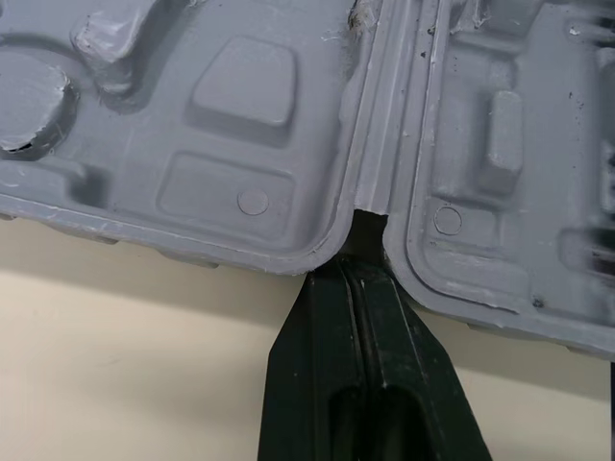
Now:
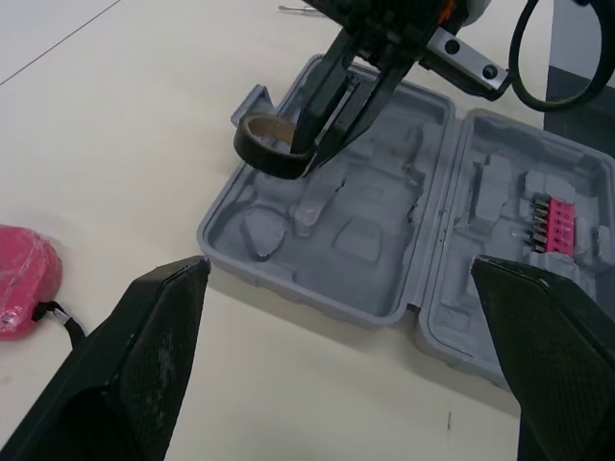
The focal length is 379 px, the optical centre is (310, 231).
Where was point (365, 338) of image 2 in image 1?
[277, 295]
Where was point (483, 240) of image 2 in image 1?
[514, 51]
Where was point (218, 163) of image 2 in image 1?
out of view
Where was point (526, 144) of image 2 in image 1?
out of view
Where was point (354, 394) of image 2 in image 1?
[257, 423]
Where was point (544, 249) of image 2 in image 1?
out of view
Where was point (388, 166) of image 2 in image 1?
out of view
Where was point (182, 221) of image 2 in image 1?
out of view
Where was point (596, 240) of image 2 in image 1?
out of view
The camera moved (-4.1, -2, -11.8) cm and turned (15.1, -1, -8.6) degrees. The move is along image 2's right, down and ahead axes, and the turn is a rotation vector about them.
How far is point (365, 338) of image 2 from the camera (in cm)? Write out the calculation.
In image 1: (277, 295)
Lens distortion: small
With the camera's turn undone = (277, 295) rotated by (-15.1, 1, 8.6) degrees = (263, 399)
Shift in x = 263 − 365 = -102 px
Pixels from centre = 263 − 310 = -47 px
Depth = (focal length × move right − pixels from centre × move ahead) / shift = (379 × (-4.1) − (-47) × (-11.8)) / (-102) = (-1553.9 − 554.6) / (-102) = -2108.5 / (-102) = 20.7 cm
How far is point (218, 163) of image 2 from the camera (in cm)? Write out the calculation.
In image 1: out of view, so can't triangulate
Depth ≈ 25.2 cm
